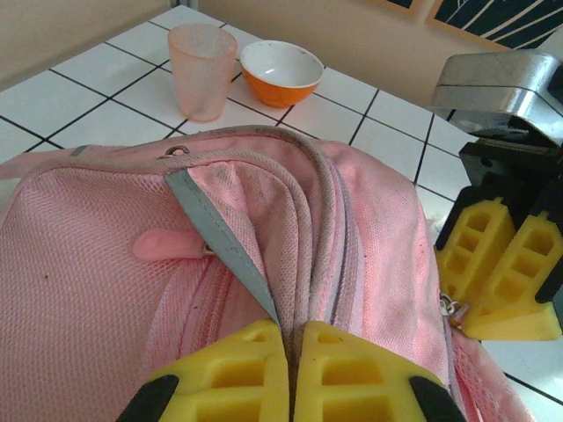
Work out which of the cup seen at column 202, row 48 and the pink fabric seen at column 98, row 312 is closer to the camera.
The pink fabric.
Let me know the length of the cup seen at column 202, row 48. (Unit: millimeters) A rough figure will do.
Roughly 112 millimetres.
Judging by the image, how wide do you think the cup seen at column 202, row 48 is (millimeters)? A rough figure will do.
Roughly 67 millimetres.
